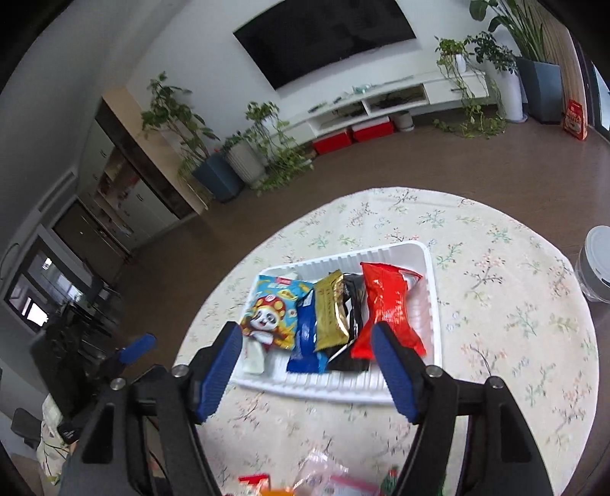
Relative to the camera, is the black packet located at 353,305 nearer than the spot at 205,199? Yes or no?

yes

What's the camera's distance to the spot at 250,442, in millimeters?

Maybe 234 mm.

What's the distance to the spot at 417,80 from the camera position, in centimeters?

119.0 cm.

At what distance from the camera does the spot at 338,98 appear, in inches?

About 65.0 in from the camera.

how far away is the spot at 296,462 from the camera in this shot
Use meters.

Somewhere near 0.195 m.

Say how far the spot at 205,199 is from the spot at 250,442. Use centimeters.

Approximately 314.0 cm.

